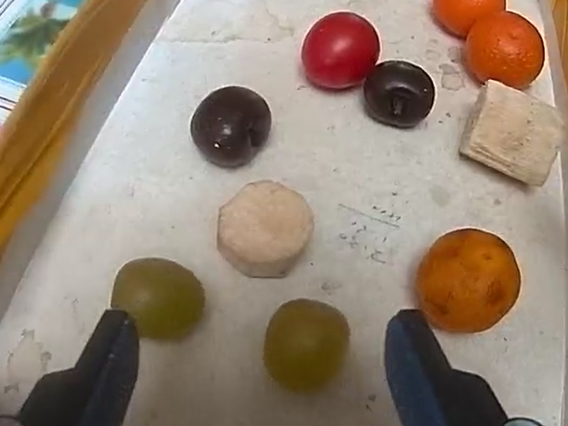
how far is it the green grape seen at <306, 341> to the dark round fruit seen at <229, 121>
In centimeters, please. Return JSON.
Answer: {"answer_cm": 7.7}
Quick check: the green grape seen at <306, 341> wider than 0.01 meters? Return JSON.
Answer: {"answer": true}
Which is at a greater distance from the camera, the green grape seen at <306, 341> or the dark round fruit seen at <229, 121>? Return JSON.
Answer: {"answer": "dark round fruit"}
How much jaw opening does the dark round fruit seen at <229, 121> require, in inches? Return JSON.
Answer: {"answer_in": 1.0}
